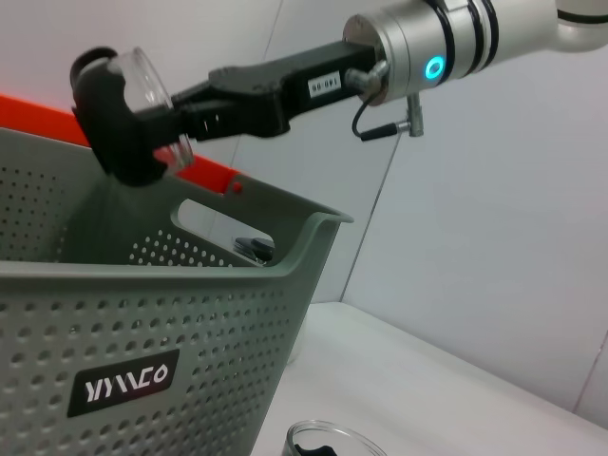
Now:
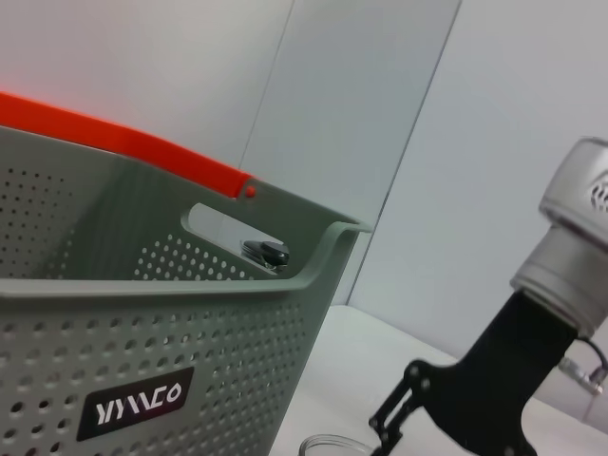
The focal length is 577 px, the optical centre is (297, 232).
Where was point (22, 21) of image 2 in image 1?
[13, 24]
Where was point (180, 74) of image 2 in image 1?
[168, 74]
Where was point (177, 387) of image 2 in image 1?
[163, 368]
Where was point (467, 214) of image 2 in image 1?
[455, 209]
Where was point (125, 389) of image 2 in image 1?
[113, 368]
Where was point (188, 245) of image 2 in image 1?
[178, 240]
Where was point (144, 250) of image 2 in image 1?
[135, 245]
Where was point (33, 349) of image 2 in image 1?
[24, 327]
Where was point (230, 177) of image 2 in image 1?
[217, 173]
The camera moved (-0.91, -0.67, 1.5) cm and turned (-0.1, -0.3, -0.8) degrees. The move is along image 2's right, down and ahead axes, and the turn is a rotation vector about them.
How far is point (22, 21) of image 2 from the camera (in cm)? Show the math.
In image 1: (13, 24)
Lens distortion: small
With the camera's turn undone = (13, 24) rotated by (0.1, 0.3, 0.8) degrees = (19, 19)
Parallax in x = 19 − 22 = -3 px, too small to triangulate
Depth by eye ≈ 41.1 cm
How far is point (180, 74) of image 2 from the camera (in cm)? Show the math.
In image 1: (168, 74)
Lens distortion: small
With the camera's turn undone = (168, 74) rotated by (0.1, 0.3, 0.8) degrees = (173, 71)
Parallax in x = 173 − 180 = -7 px, too small to triangulate
Depth by eye ≈ 53.8 cm
